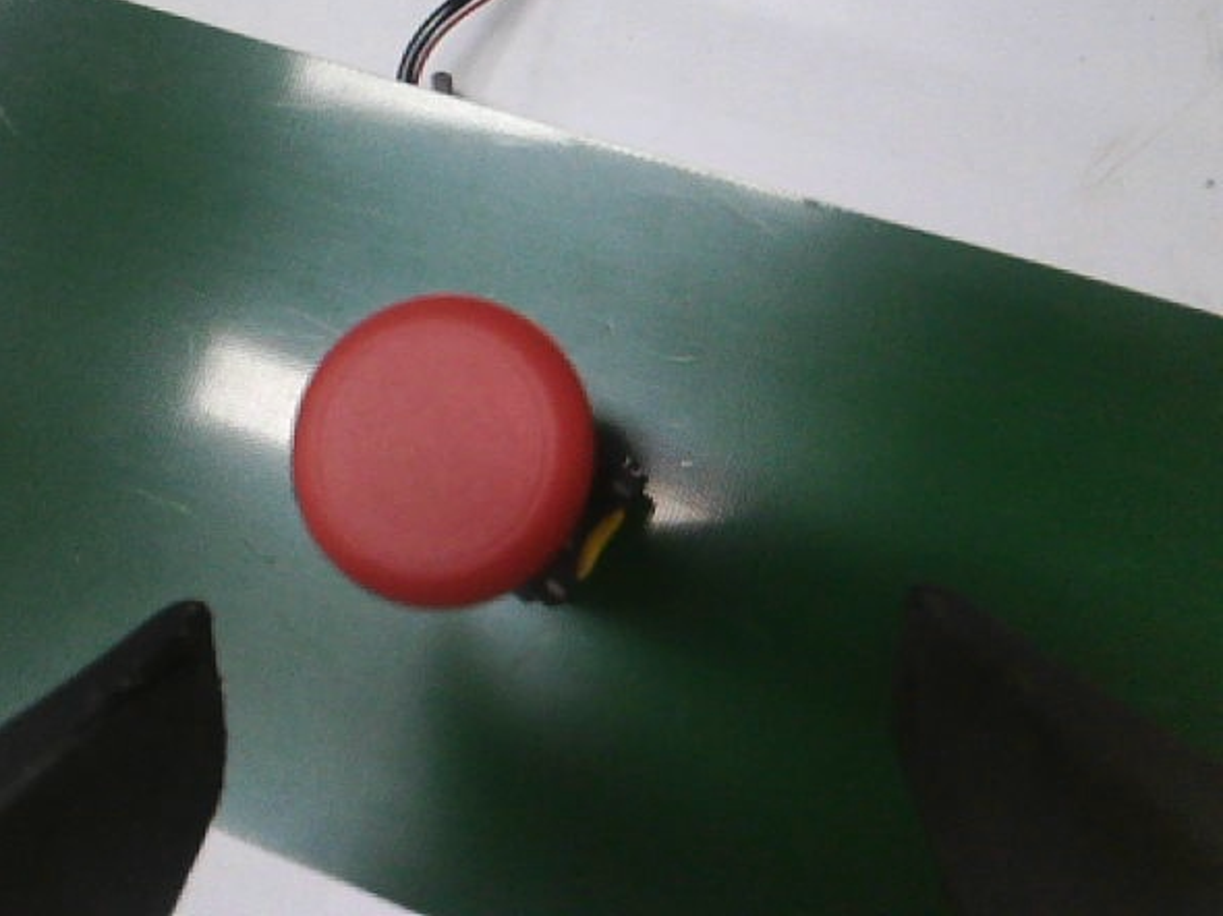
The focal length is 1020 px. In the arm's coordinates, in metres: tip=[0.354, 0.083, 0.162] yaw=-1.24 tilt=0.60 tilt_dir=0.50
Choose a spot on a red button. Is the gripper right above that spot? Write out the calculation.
Red button: pixel (442, 438)
Spot straight below the gripper: (624, 657)
Gap right in the picture ≈ -0.011 m
Gap up in the picture ≈ 0.025 m
Picture right, in the arm's axes = (cos(yaw), sin(yaw)) = (cos(-1.24), sin(-1.24)) = (0.325, -0.946)
Picture up, in the arm's axes = (-sin(yaw), cos(yaw)) = (0.946, 0.325)
Move = gap right × picture right + gap up × picture up = -0.011 × (0.325, -0.946) + 0.025 × (0.946, 0.325) = (0.020, 0.019) m
Target = tip + move = (0.354, 0.083) + (0.020, 0.019) = (0.374, 0.102) m
Distance to move = √(0.020² + 0.019²) = 0.028 m
Lined up (within 0.02 m)? 0.028 ≥ 0.02, so no
